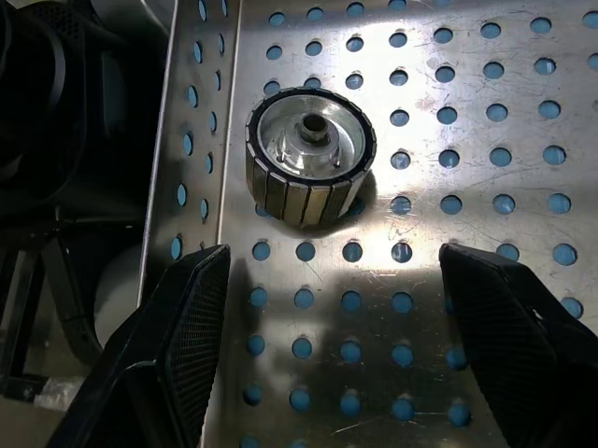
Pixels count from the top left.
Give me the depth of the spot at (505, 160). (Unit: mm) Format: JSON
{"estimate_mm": 120}
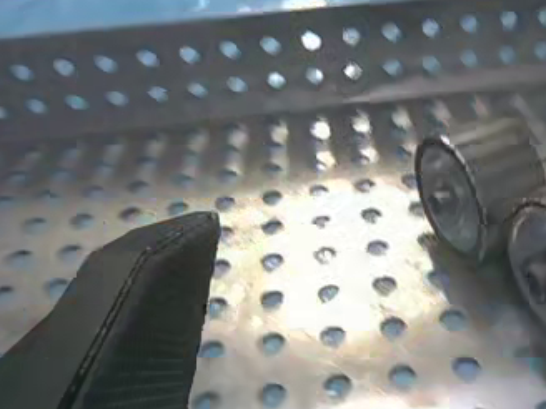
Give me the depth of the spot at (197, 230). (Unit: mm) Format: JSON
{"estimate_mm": 96}
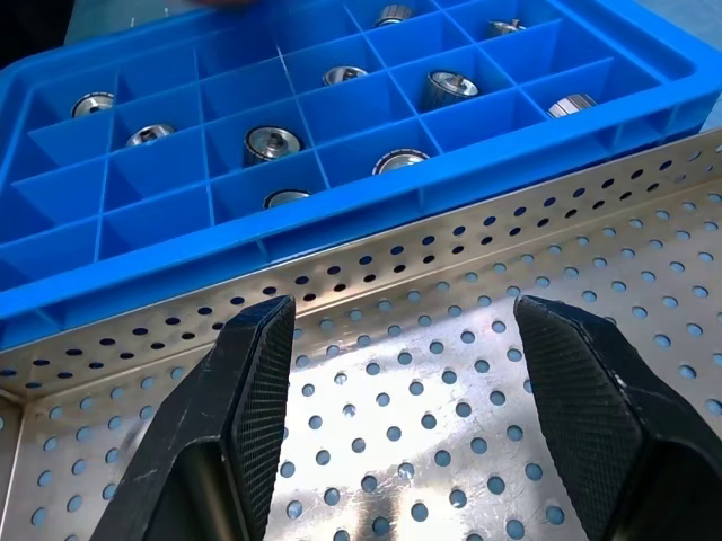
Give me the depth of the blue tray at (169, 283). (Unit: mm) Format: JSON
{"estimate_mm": 177}
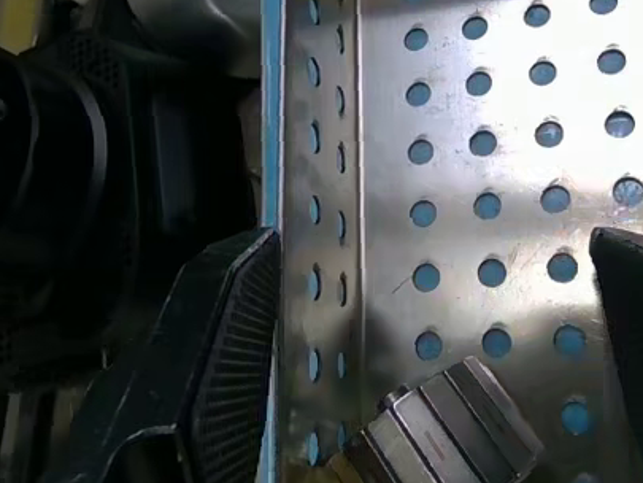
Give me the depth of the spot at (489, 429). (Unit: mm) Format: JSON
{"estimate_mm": 112}
